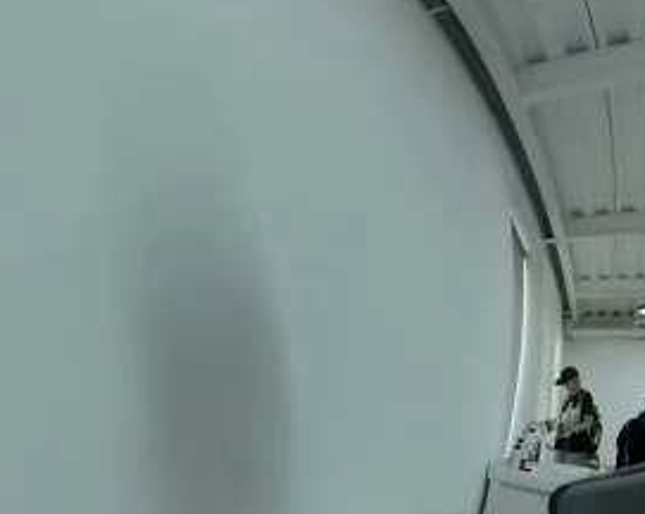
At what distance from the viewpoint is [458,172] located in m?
1.387

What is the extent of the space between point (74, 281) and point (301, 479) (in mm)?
464

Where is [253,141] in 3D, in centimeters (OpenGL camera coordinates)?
(-10.1, 18.3, -56.8)

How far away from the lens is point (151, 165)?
417 mm

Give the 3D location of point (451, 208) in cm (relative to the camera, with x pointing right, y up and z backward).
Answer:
(42.0, 16.6, -124.2)

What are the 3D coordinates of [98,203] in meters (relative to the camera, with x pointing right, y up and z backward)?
(-0.238, 0.071, -0.352)

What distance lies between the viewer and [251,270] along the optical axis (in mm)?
512

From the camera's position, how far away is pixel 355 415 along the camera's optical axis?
0.661m

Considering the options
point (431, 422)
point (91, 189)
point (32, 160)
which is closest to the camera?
point (32, 160)

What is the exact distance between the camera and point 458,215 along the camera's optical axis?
1293 millimetres

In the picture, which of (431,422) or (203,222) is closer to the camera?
(203,222)

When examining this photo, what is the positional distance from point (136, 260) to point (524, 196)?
10.374 ft

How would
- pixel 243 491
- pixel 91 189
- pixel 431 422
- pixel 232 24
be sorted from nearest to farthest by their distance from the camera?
1. pixel 91 189
2. pixel 243 491
3. pixel 232 24
4. pixel 431 422

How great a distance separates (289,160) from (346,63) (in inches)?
15.89

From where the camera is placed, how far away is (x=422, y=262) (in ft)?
3.236

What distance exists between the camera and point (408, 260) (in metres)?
0.918

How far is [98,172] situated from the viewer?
0.360m

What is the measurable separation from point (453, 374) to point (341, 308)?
2.037 feet

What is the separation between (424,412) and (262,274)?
0.646m

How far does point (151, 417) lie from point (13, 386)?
16.0 centimetres

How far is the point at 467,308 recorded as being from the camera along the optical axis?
4.110 feet

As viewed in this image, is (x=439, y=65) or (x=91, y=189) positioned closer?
(x=91, y=189)
